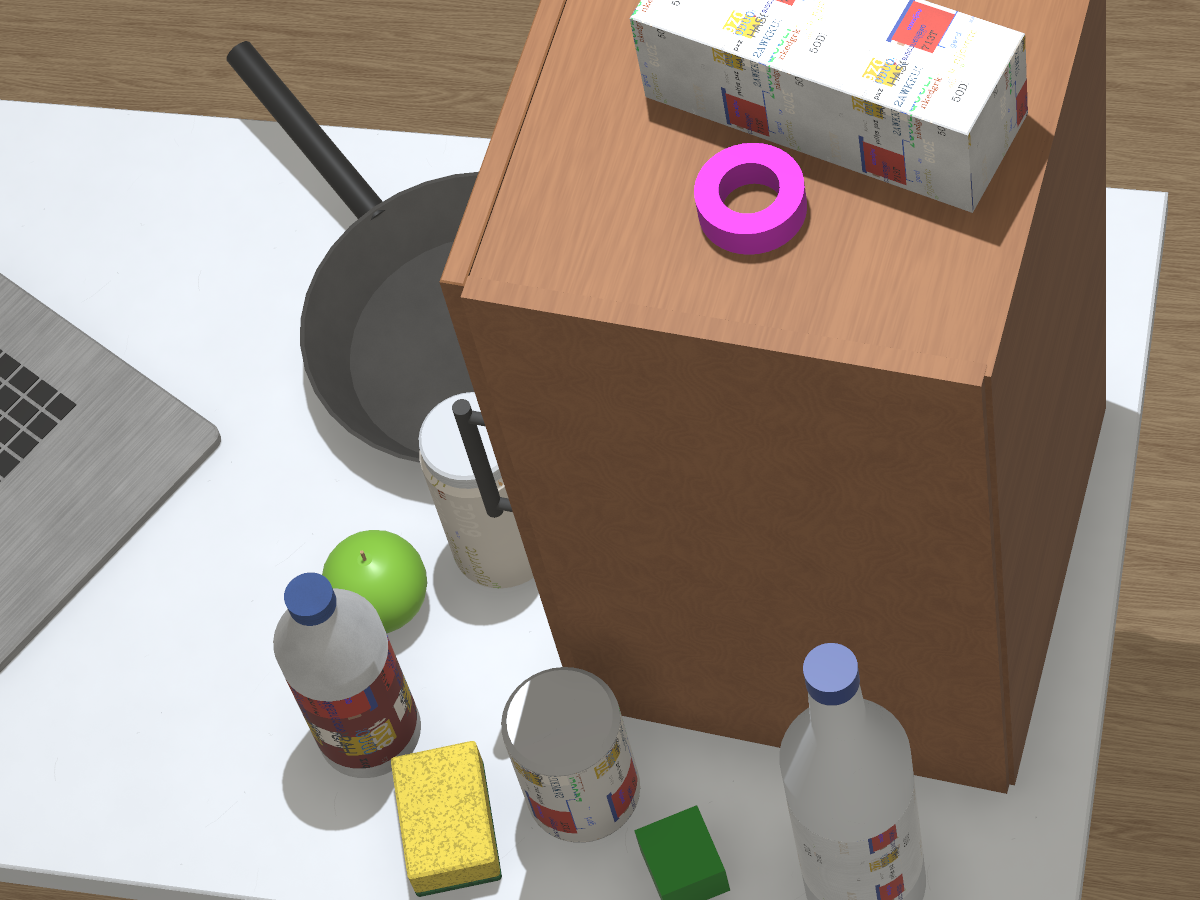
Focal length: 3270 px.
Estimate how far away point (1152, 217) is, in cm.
226.6
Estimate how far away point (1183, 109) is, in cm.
321.9
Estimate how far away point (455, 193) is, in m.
2.312
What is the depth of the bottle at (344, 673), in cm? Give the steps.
Real size ≈ 6.8 cm
Endpoints: (294, 697), (393, 650)
Size in the image = sqrt((393 - 294)^2 + (697 - 650)^2) = 110 px
Distance = focal length * real size / size in the image = 3270 * 6.8 / 110 = 202.1 cm
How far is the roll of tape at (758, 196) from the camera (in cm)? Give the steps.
Real size ≈ 5.6 cm
Endpoints: (697, 209), (804, 188)
Size in the image = sqrt((804 - 697)^2 + (209 - 188)^2) = 109 px
Distance = focal length * real size / size in the image = 3270 * 5.6 / 109 = 168.0 cm
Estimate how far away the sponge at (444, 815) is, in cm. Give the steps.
Real size ≈ 9.1 cm
Endpoints: (434, 749), (456, 888)
Size in the image = sqrt((456 - 434)^2 + (888 - 749)^2) = 141 px
Distance = focal length * real size / size in the image = 3270 * 9.1 / 141 = 211.0 cm
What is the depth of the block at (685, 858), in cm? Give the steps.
Real size ≈ 4.3 cm
Endpoints: (650, 873), (714, 847)
Size in the image = sqrt((714 - 650)^2 + (873 - 847)^2) = 69 px
Distance = focal length * real size / size in the image = 3270 * 4.3 / 69 = 203.8 cm
